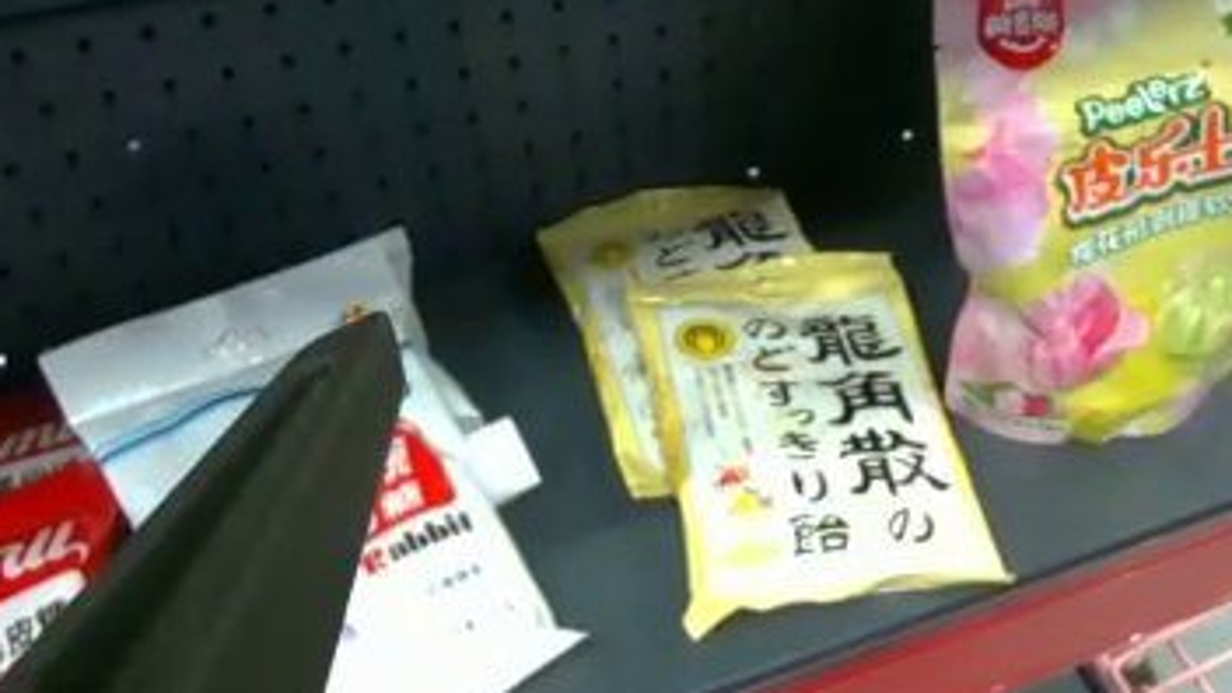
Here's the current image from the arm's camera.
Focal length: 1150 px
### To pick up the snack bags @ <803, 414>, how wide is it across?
About 12.2 cm, judging by the image.

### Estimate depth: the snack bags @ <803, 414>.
About 49.6 cm.

